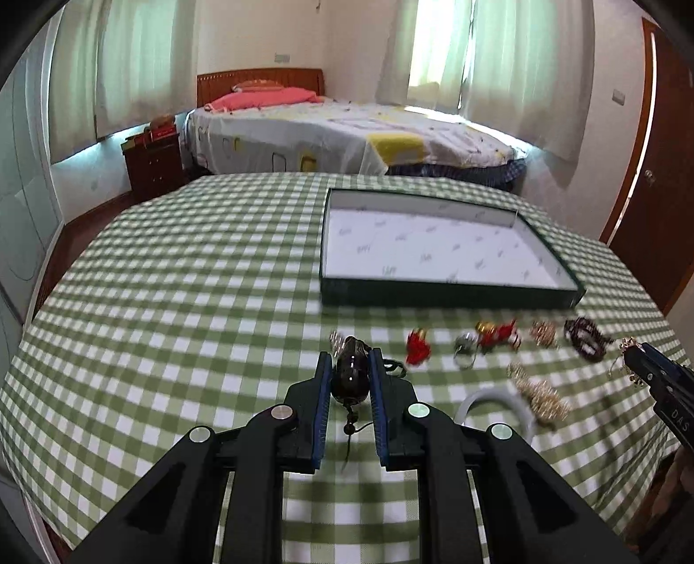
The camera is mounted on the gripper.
Question: what's the real distance the green-checked table @ <170, 306> to the dark brown pendant @ <350, 376>
[1] 2146 millimeters [2] 1000 millimeters [3] 217 millimeters [4] 466 millimeters
Answer: [3]

Question: Give me the depth of the spot at <463, 377>.
[1] 113 millimeters [2] 197 millimeters
Answer: [2]

Question: Depth of the dark brown pendant @ <350, 376> from the viewer?
[1] 71 millimeters [2] 274 millimeters [3] 174 millimeters [4] 111 millimeters
Answer: [4]

Question: What's the range from the camera to the spot at <448, 221>?
[1] 708 millimeters [2] 404 millimeters
Answer: [2]

